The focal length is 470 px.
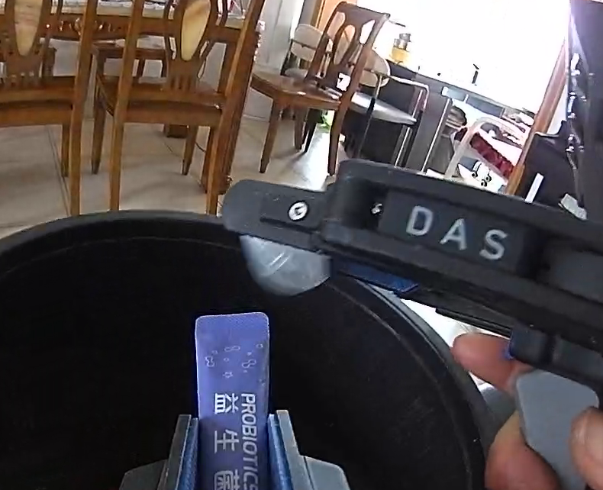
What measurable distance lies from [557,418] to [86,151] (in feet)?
7.91

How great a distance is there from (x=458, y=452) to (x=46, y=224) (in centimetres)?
25.7

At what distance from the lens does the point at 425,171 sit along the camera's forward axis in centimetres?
355.3

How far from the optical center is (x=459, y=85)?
3.47m

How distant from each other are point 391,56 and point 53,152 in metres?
2.30

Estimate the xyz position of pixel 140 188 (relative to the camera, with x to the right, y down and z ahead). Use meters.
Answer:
(-0.703, -0.261, 1.996)

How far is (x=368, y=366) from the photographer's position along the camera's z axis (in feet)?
0.99

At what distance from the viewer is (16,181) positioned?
177.9cm

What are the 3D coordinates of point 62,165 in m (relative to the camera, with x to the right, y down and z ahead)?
(-1.057, -0.391, 1.917)

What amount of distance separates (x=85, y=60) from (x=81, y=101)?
14.7 cm

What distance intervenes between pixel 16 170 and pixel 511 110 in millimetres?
3877

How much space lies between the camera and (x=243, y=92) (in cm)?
183.0

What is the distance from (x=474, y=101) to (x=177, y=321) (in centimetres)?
398.1

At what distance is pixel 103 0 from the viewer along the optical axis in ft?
5.01

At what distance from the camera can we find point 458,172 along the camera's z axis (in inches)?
147.38

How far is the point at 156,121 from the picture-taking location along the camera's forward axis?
5.311 ft

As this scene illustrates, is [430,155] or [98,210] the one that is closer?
[98,210]

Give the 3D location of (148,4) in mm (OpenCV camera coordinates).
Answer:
(-508, -886, 1485)

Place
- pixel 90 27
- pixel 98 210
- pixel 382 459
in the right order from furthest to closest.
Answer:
1. pixel 98 210
2. pixel 90 27
3. pixel 382 459

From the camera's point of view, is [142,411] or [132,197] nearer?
[142,411]

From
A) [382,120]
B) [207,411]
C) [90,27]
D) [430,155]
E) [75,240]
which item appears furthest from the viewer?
[430,155]

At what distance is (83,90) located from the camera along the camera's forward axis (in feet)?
4.55

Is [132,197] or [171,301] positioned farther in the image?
[132,197]
